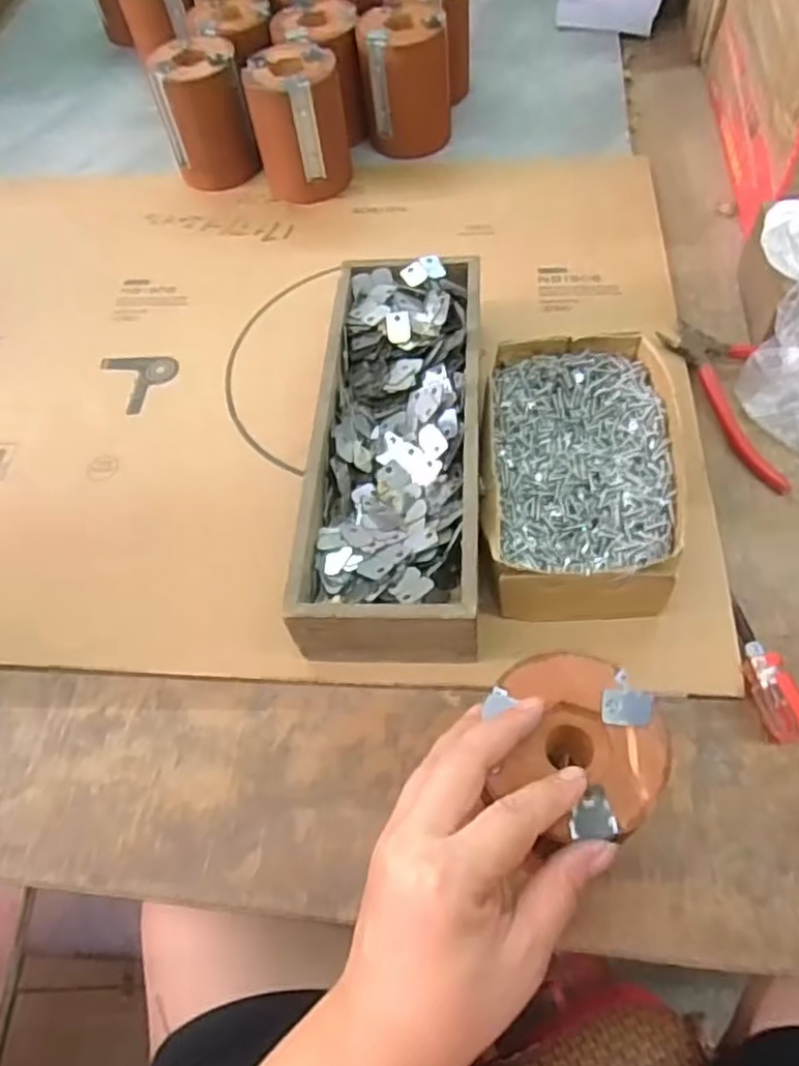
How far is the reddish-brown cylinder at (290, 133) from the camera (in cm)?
62.2
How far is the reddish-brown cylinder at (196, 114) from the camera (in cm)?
64.7
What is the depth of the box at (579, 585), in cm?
43.8
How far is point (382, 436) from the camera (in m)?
0.423
